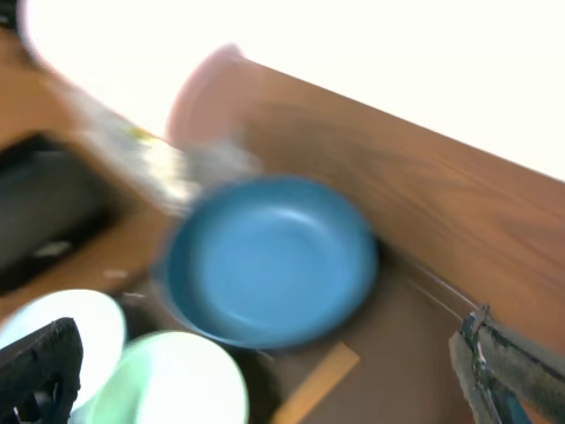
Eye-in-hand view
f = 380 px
- Compute the depth of the point at x=405, y=382 in camera coordinates.
- around 311mm
- Quick one: depth of the plate located at x=271, y=259?
- around 408mm
- Find the distance between the plate located at x=271, y=259 and the point at x=539, y=201.
- around 300mm
- The point at x=197, y=209 and the point at x=113, y=333: distance?
- around 148mm
- Calculate the distance from the point at x=175, y=256 to the point at x=300, y=370.
- around 162mm
- Quick one: the point at x=197, y=209 or the point at x=272, y=125, which is farther out from the camera?
- the point at x=272, y=125
